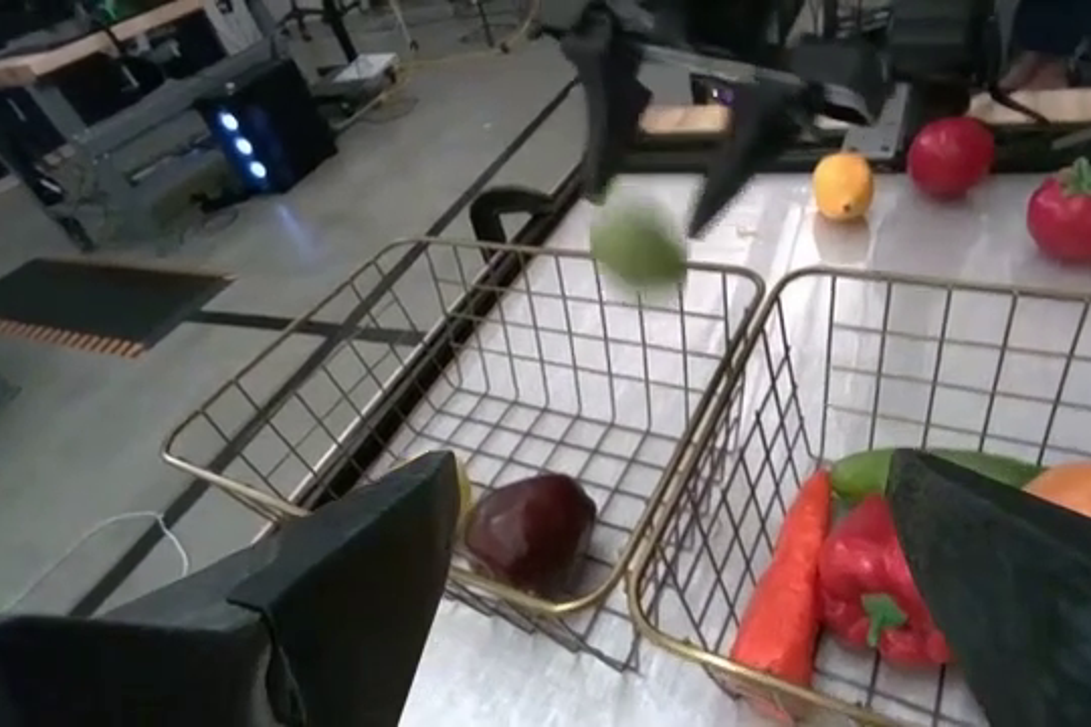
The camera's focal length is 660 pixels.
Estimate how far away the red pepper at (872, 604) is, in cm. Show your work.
Actual span ≈ 7.0 cm
Opposite edges: (838, 523), (899, 666)
Span in the image = √((899 − 838)² + (666 − 523)²) = 155 px
Distance from the camera = focal length × actual span / span in the image = 660 × 7.0 / 155 = 29.8 cm
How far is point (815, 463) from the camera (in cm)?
42.2
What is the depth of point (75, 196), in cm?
317.7
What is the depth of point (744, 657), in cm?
29.8
